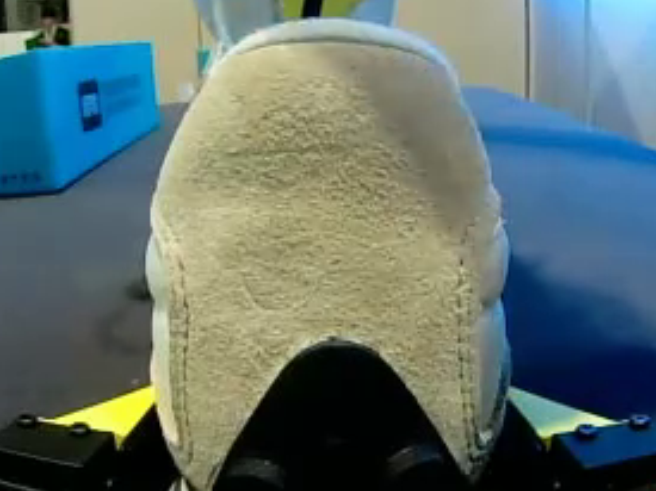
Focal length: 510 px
1. Let me know the depth of the spot at [611, 220]. Measure in inches. Return JSON.
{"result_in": 12}
2. So how far away from us is the spot at [296, 65] in this picture? Measure in inches. Return JSON.
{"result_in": 4}
3. the spot at [58, 65] vs the spot at [583, 44], which is further away
Return JSON.
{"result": "spot at [583, 44]"}
4. Work out how far the spot at [559, 60] is from the camera's viewpoint. Measure in inches. Return JSON.
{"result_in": 79}
5. What's the distance between the spot at [611, 220] and the spot at [535, 265]? Measure in inches. Return JSON.
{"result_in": 4}
